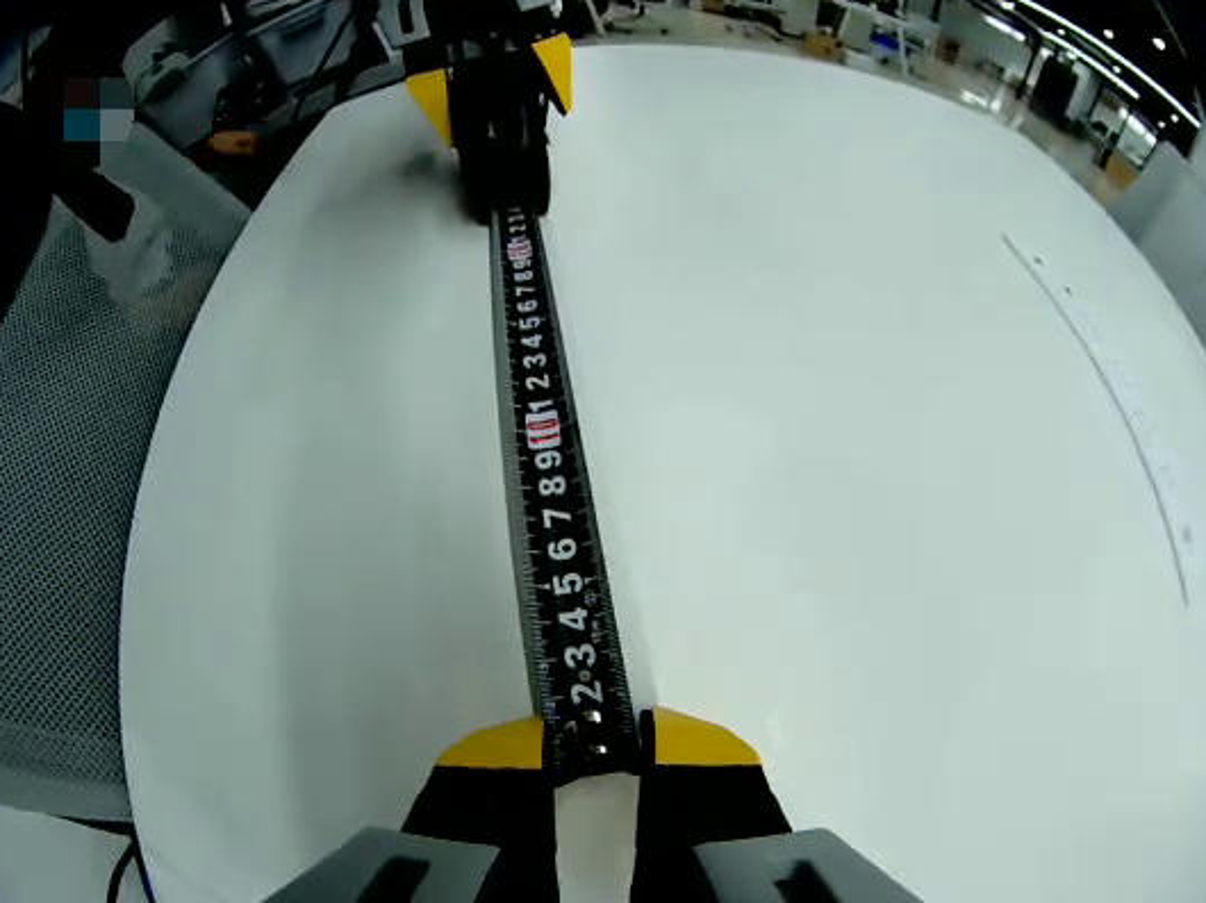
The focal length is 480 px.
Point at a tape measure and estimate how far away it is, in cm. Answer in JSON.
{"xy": [567, 619], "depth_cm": 11.9}
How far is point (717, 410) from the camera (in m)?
0.161
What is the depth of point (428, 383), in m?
0.170
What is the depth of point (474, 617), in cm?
13.6
